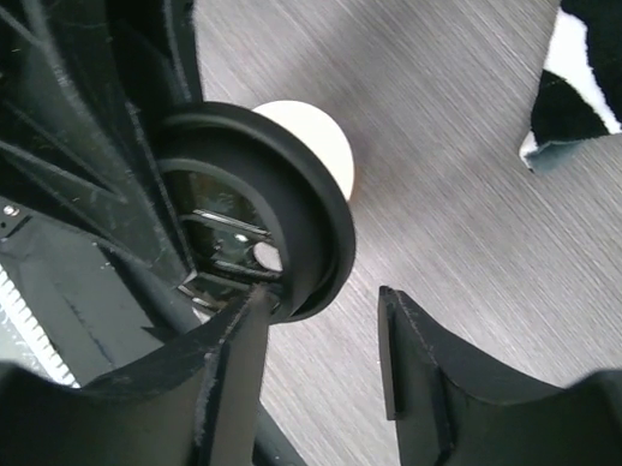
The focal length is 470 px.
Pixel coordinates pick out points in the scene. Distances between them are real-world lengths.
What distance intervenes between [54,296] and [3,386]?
481 millimetres

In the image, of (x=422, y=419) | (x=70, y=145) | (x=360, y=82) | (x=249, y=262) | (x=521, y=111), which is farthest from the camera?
(x=360, y=82)

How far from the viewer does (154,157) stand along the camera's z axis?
0.484 feet

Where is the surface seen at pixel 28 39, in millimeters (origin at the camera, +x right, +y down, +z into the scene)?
(-69, -47, 118)

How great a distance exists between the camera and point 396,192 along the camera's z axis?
1.193 feet

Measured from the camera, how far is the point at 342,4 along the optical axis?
1.205ft

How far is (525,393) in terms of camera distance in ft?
0.13

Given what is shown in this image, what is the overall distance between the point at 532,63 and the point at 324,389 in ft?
0.98

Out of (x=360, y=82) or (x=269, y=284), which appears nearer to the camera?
(x=269, y=284)

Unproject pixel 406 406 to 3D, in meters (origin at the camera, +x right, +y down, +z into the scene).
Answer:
(0.021, 0.037, 0.100)

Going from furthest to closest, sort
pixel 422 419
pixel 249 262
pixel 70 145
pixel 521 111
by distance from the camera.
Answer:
1. pixel 521 111
2. pixel 249 262
3. pixel 70 145
4. pixel 422 419

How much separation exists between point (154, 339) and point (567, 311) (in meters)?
0.34

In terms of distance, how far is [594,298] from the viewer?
32.7 centimetres

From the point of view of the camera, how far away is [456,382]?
7.4 centimetres

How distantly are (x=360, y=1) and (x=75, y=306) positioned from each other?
1.222ft

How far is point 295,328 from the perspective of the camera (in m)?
0.39

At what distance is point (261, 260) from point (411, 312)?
0.212 ft

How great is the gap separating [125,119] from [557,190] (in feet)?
0.99

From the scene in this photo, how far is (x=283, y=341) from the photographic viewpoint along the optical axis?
15.67 inches

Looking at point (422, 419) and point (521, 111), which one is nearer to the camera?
point (422, 419)

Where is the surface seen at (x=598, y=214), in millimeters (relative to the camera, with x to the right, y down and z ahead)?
(205, -13, 323)

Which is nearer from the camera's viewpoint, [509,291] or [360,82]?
[509,291]

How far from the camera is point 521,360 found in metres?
0.34
